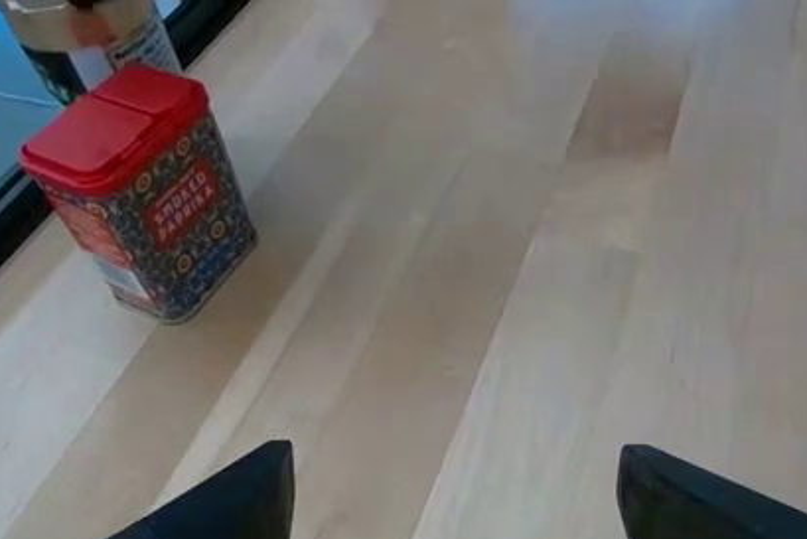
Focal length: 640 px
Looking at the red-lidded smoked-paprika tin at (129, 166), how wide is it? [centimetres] 7.0 centimetres.
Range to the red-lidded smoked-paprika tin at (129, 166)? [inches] 8.8 inches.
